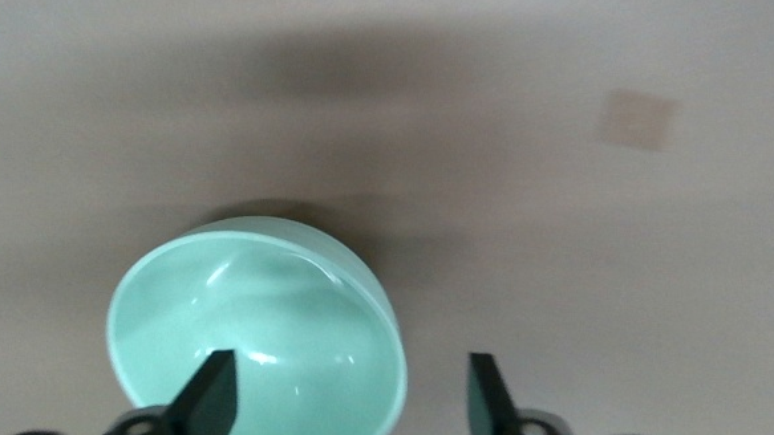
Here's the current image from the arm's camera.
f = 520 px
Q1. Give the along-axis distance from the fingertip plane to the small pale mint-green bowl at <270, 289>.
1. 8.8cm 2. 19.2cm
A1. 1

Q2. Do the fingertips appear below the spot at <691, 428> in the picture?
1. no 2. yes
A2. 1

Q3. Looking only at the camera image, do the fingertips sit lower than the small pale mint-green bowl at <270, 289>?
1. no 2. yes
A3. 2

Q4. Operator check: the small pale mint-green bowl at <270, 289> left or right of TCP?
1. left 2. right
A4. 1

